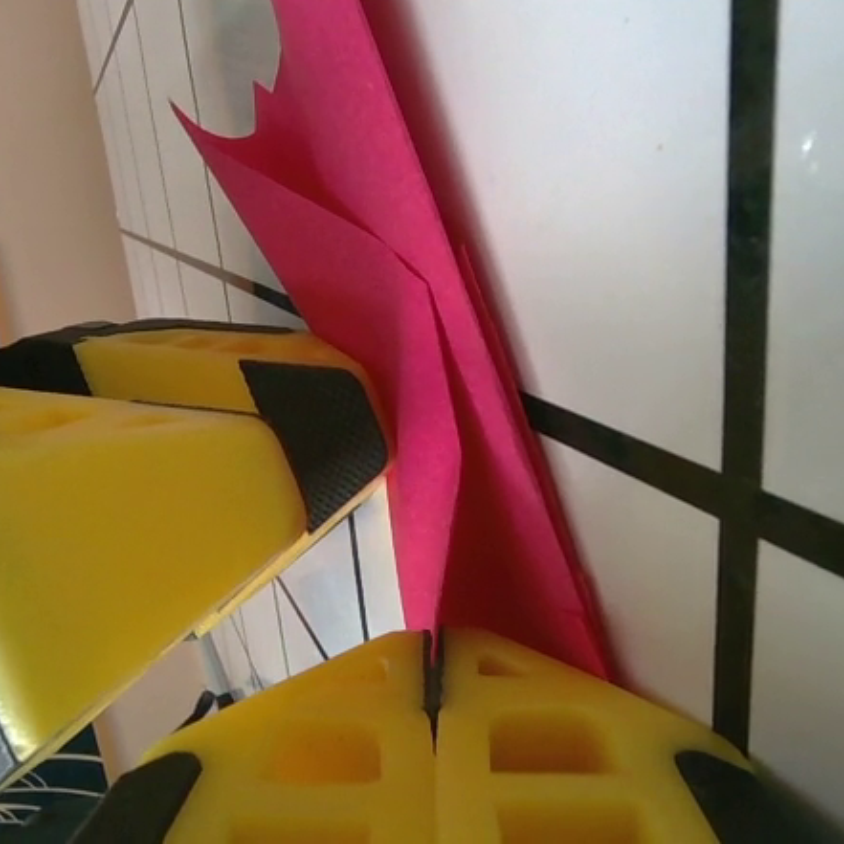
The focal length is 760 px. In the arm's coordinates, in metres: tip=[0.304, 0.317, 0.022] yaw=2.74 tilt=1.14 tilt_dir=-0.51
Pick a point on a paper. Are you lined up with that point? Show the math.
Paper: pixel (328, 184)
Where the gripper would land if lowered vertically: (435, 671)
Gap right in the picture: about -0.043 m
Gap up in the picture: about 0.055 m
Picture right, in the arm's axes = (cos(yaw), sin(yaw)) = (cos(2.74), sin(2.74)) = (-0.920, 0.391)
Picture up, in the arm's axes = (-sin(yaw), cos(yaw)) = (-0.391, -0.920)
Move = gap right * picture right + gap up * picture up = -0.043 * (-0.920, 0.391) + 0.055 * (-0.391, -0.920) = (0.018, -0.067) m
Target = tip + move = (0.304, 0.317) + (0.018, -0.067) = (0.322, 0.250) m
Distance to move = sqrt(0.018^2 + (-0.067)^2) = 0.069 m
Lined up (within 0.02 m)? 0.069 >= 0.02, so no
